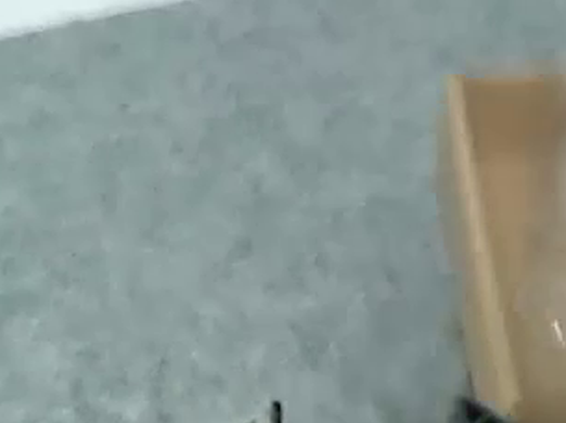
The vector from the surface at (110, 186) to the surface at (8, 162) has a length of 4.8 centimetres.
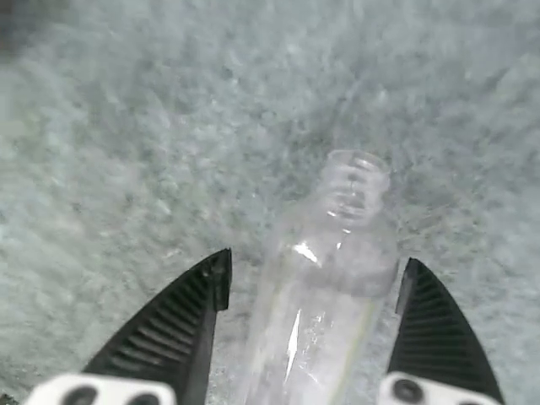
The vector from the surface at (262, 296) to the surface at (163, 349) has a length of 7.4 centimetres.
